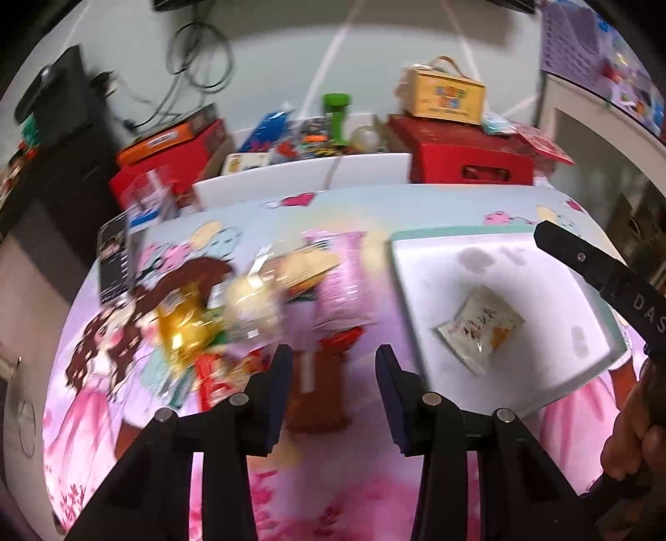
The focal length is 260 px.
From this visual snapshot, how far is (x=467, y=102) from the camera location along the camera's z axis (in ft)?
1.515

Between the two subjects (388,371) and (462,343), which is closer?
(388,371)

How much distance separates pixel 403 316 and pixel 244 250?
0.219 metres

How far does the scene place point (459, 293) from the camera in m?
0.260

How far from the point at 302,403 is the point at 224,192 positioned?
0.401 meters

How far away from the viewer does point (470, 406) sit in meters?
0.185

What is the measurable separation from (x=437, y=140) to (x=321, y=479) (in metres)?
0.577

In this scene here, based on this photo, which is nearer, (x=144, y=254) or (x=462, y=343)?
(x=462, y=343)

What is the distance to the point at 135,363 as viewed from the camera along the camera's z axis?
0.230 m

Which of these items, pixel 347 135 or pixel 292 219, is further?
pixel 347 135

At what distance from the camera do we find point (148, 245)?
1.205 feet

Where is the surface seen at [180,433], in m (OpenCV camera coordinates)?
(-0.050, 0.048, 0.063)

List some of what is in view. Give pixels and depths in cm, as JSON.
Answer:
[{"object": "pink packet", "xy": [341, 287], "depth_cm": 22.7}, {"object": "tray", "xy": [536, 266], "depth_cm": 27.2}, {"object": "red packet", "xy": [316, 390], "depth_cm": 19.3}, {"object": "pale bun", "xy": [253, 299], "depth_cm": 18.0}, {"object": "yellow packet", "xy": [182, 329], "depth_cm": 19.7}, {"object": "cloth", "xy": [334, 492], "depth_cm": 15.6}]

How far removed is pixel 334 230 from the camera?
0.338 m

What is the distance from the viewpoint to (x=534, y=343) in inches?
8.22

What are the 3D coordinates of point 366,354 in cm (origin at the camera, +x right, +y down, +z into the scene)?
(3.3, 6.3, 23.1)

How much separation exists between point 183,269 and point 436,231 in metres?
0.340

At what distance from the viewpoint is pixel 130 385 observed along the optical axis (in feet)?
0.704
